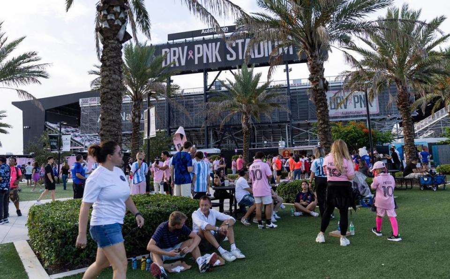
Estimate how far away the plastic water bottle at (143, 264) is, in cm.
453.5
